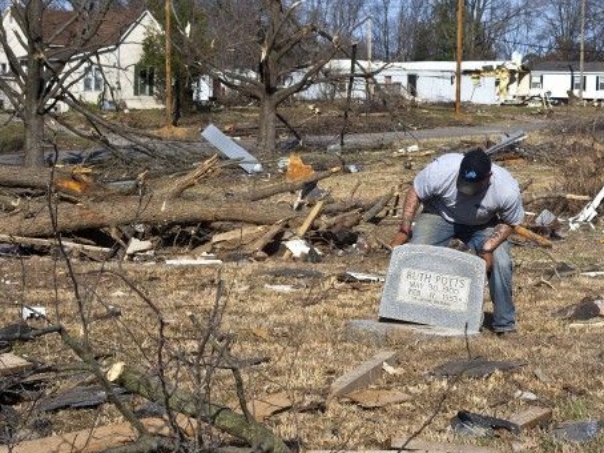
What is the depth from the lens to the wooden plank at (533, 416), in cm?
678.5
